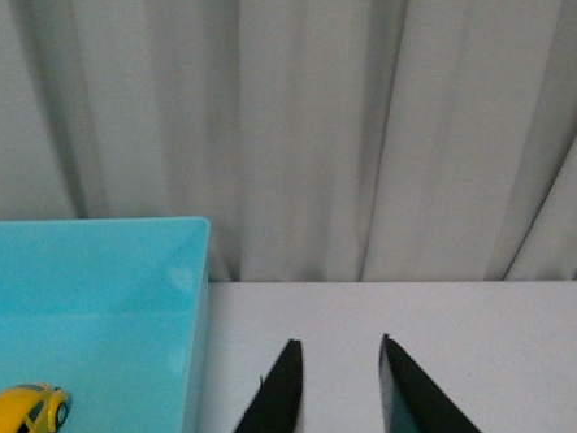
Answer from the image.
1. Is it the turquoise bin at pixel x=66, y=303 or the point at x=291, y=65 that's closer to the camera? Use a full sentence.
From the camera's viewpoint, the closer of the turquoise bin at pixel x=66, y=303 and the point at x=291, y=65 is the point at x=291, y=65.
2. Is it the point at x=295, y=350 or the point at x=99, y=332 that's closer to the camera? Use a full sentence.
From the camera's viewpoint, the closer of the point at x=295, y=350 and the point at x=99, y=332 is the point at x=295, y=350.
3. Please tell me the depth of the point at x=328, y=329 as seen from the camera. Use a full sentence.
The depth of the point at x=328, y=329 is 48.6cm.
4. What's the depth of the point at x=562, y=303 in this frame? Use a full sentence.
The point at x=562, y=303 lies at roughly 52.4cm from the camera.
